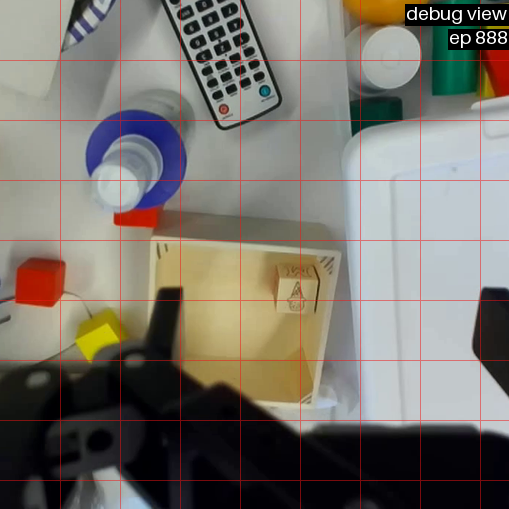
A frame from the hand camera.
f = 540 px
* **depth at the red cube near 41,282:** 405 mm
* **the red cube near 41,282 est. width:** 36 mm
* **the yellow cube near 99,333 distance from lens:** 424 mm
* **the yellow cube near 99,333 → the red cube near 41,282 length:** 61 mm
